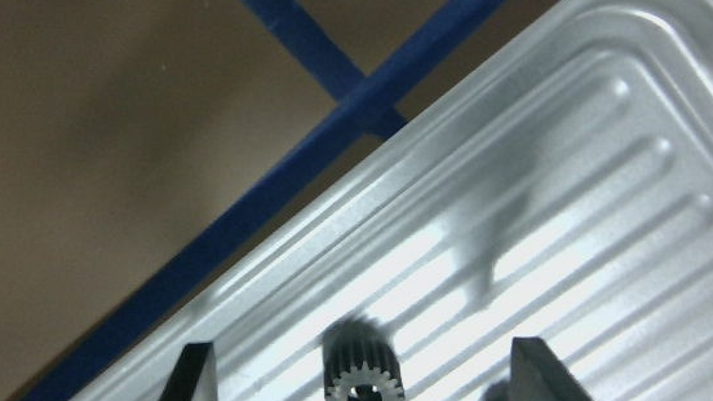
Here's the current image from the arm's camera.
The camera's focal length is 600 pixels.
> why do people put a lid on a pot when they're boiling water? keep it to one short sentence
the lid traps heat so the water boils faster.
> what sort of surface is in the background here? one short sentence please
it's a plain brownish surface with dark blue strips crossing it.
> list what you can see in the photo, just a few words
silver ribbed tray, dark ridged round part, blue strips, dark gripper tips
> Is the ribbed metal tray at (572,162) less than 20 cm away from the gripper tips or not? Write 1 for yes and 0 for no.
1
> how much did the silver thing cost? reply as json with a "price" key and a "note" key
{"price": null, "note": "can't tell the price from a photo"}
